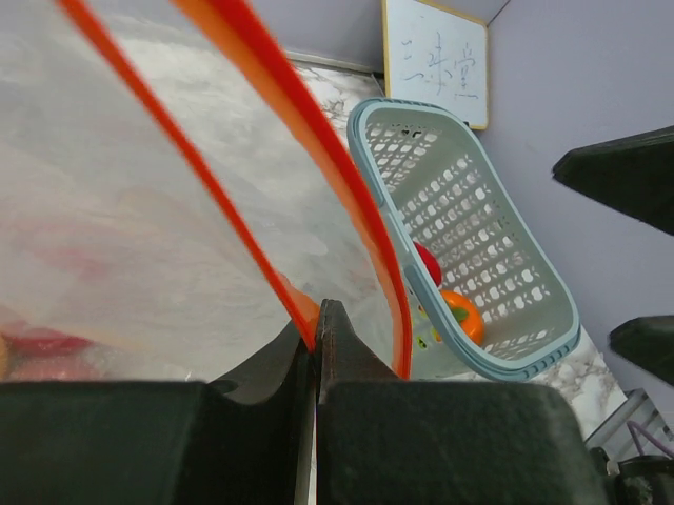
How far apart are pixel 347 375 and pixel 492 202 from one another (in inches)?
17.48

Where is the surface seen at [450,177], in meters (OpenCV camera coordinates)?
(0.137, -0.101, 0.515)

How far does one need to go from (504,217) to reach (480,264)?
6.4cm

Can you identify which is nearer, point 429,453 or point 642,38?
point 429,453

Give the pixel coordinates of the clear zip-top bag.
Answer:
(117,209)

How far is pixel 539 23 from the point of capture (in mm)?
769

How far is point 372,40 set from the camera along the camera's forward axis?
2.486ft

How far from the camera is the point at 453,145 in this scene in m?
0.497

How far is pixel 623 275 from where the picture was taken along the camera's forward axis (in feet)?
2.335

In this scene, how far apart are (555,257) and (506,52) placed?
1.392ft

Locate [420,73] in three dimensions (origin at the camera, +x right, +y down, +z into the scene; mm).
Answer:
(142, -329, 730)

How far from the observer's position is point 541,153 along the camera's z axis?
79.5 centimetres

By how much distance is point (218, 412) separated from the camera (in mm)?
37

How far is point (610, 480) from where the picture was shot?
51.3 cm

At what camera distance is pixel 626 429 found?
0.652 meters

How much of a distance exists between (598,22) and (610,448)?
0.694 m

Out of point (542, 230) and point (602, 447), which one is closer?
point (602, 447)

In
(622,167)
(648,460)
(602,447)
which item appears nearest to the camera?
(622,167)
